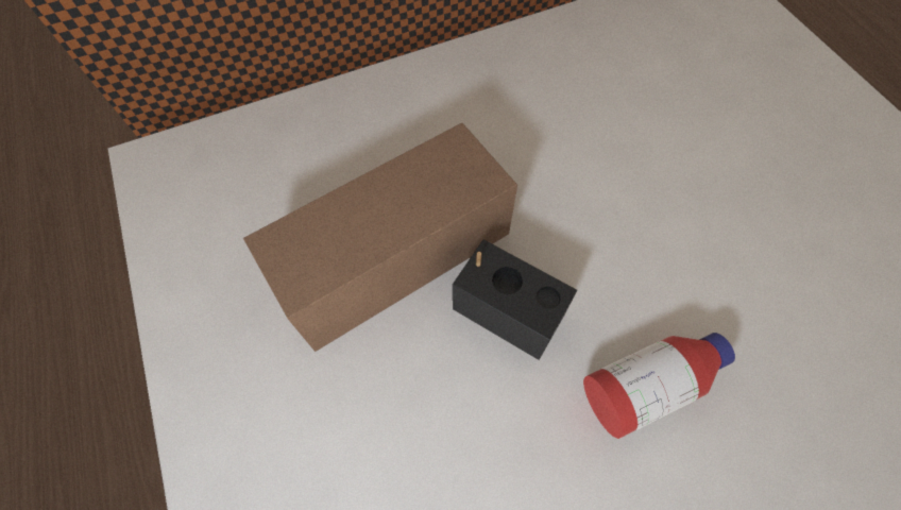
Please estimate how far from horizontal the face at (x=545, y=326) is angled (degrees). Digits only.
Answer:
0
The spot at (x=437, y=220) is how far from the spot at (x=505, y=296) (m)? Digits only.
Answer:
0.09
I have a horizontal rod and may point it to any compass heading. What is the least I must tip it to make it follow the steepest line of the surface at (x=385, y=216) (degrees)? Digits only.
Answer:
0
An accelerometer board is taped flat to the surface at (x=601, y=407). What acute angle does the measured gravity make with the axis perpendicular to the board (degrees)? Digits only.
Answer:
90
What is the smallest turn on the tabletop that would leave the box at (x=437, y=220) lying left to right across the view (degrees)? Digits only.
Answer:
34
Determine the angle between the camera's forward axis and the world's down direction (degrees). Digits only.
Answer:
27
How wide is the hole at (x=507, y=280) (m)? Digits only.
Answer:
0.03
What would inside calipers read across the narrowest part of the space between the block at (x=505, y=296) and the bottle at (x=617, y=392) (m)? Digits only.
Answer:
0.04
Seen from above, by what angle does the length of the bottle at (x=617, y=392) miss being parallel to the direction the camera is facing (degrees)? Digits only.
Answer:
67
